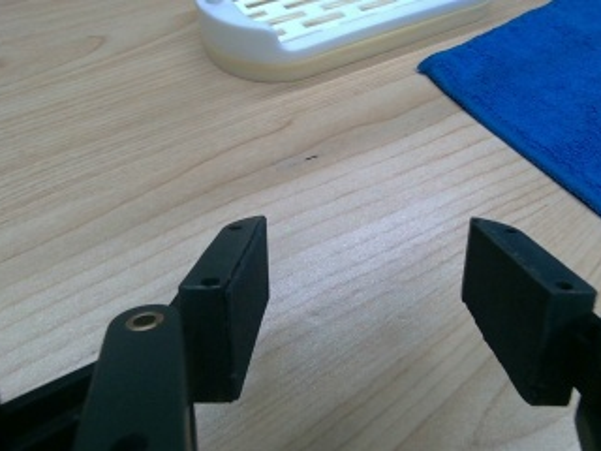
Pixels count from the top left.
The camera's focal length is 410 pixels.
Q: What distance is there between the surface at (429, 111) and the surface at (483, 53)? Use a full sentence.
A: The direct distance between the surface at (429, 111) and the surface at (483, 53) works out to 5.3 centimeters.
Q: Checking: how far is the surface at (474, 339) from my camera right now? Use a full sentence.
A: In camera coordinates, the surface at (474, 339) has a depth of 12.0 centimeters.
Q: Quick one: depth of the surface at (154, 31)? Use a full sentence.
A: The z-distance from the camera to the surface at (154, 31) is 20.5 centimeters.
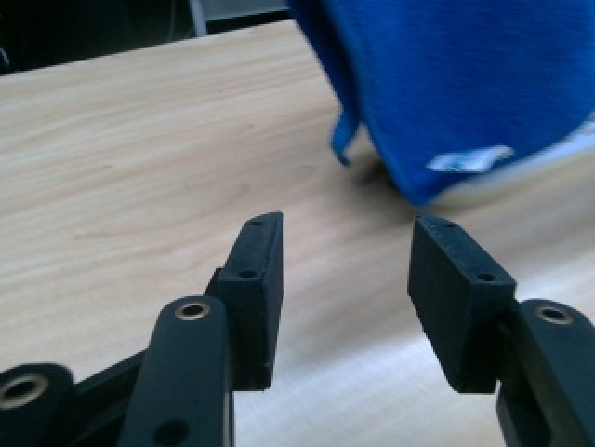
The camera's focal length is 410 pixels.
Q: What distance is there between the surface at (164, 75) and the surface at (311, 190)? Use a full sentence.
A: The direct distance between the surface at (164, 75) and the surface at (311, 190) works out to 19.9 centimeters.
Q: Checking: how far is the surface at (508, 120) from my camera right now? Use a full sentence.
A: In camera coordinates, the surface at (508, 120) has a depth of 17.3 centimeters.
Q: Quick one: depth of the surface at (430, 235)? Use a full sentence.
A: The z-distance from the camera to the surface at (430, 235) is 8.9 centimeters.
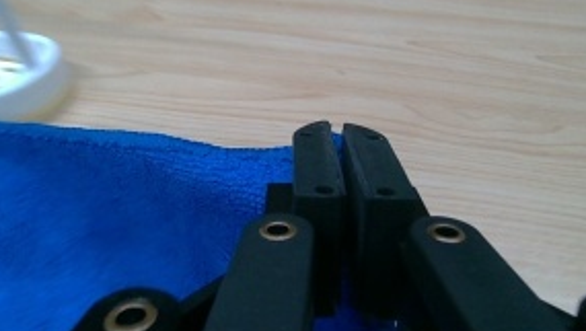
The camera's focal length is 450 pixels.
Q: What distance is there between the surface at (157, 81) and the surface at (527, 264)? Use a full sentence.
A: The direct distance between the surface at (157, 81) and the surface at (527, 264) works out to 21.4 centimeters.
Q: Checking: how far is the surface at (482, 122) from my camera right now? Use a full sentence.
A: In camera coordinates, the surface at (482, 122) has a depth of 22.4 centimeters.
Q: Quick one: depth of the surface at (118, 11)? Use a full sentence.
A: The z-distance from the camera to the surface at (118, 11) is 32.8 centimeters.
